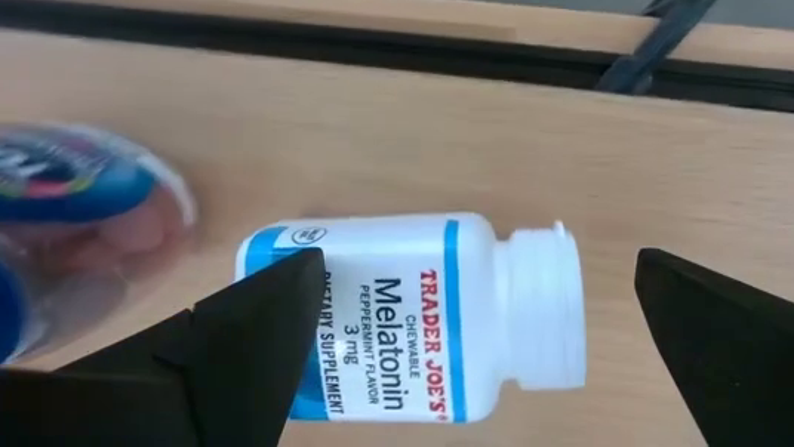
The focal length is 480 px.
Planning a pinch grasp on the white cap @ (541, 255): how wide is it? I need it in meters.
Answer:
Maybe 0.018 meters.
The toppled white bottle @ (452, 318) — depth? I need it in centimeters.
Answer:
Approximately 11.3 centimeters.
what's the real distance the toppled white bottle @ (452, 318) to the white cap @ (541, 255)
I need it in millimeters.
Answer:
Just about 26 millimeters.
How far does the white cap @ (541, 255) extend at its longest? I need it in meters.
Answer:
It comes to about 0.040 meters.
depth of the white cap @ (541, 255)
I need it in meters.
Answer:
Close to 0.117 meters.
